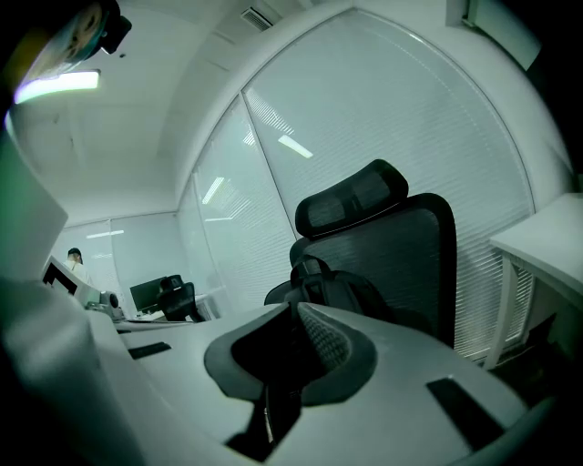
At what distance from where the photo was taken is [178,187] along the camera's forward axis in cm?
192.6

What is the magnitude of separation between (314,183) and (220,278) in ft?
4.50

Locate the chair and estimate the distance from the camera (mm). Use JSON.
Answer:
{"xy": [414, 241], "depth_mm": 300}

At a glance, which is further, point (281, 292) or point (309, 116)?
point (309, 116)

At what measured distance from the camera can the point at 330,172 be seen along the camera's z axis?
597mm

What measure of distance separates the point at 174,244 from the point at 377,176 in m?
2.95

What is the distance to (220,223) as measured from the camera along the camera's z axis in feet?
3.92

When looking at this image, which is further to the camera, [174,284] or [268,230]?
[174,284]

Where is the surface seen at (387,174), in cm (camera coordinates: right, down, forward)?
(25.2, -16.1, 30.8)

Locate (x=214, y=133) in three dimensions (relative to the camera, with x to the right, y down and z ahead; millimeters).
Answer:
(-823, -1065, 1139)

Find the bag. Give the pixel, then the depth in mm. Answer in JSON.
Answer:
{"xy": [334, 284], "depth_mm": 318}

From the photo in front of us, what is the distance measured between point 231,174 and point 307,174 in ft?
2.29

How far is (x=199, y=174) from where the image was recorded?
1403 millimetres

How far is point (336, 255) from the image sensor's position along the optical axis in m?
0.45

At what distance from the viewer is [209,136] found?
1.17 metres

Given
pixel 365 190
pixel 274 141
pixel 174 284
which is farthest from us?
pixel 174 284

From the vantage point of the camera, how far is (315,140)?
606mm

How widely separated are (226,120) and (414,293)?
1.73m

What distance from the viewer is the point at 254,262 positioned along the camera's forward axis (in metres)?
0.99
